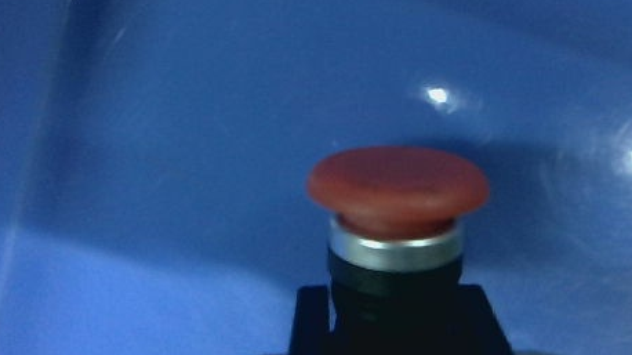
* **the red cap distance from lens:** 127 millimeters
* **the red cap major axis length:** 37 millimeters
